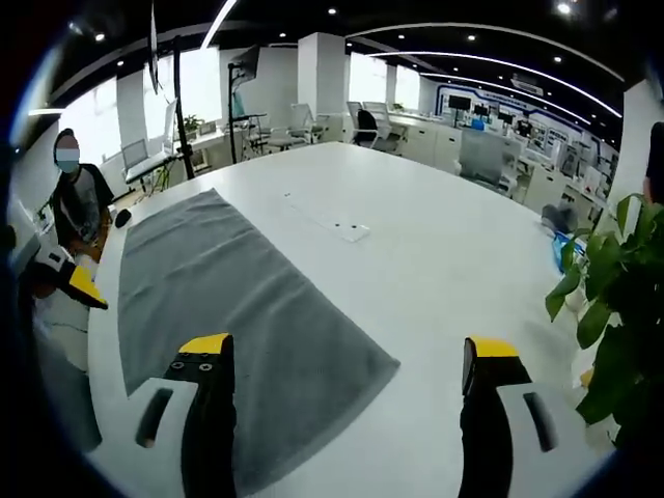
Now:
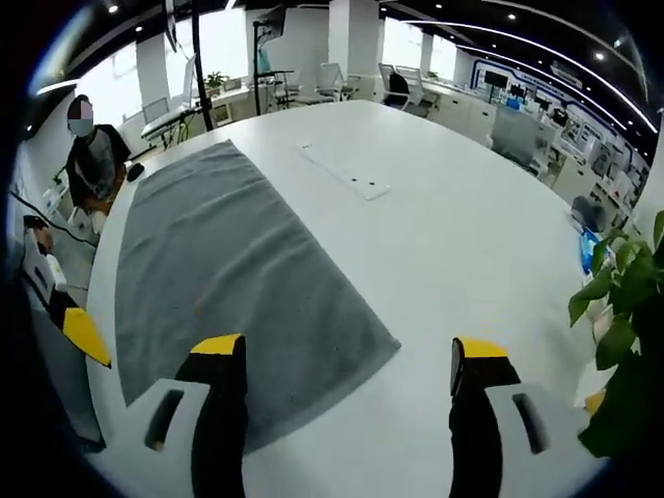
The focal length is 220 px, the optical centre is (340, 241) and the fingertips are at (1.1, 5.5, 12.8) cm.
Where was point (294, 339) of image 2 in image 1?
[305, 370]
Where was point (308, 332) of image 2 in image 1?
[317, 363]
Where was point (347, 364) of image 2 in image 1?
[355, 387]
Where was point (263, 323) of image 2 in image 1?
[274, 360]
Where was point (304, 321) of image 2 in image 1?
[312, 354]
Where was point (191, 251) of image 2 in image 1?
[194, 299]
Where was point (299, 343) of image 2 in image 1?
[310, 373]
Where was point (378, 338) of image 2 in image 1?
[380, 361]
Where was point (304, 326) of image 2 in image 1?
[313, 358]
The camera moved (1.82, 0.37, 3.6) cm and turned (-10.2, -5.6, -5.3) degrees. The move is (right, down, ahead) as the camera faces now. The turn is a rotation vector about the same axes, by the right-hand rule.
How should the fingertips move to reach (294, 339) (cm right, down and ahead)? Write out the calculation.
In image 1: (305, 370)
Lens distortion: too large to triangulate
Depth by eye ≈ 19.3 cm
Right of the camera ≈ -4.5 cm
Down from the camera ≈ 9.5 cm
From the fingertips = (right, down, depth) - fingertips = (-4.5, 9.5, 19.3) - (1.1, 5.5, 12.8) = (-5.6, 4.0, 6.5) cm
Between the fingers? no
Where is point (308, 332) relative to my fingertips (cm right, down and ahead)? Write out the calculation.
In image 1: (317, 363)
Lens distortion: too large to triangulate
Depth by eye ≈ 19.9 cm
Right of the camera ≈ -3.1 cm
Down from the camera ≈ 8.9 cm
From the fingertips = (right, down, depth) - fingertips = (-3.1, 8.9, 19.9) - (1.1, 5.5, 12.8) = (-4.2, 3.4, 7.1) cm
Between the fingers? no
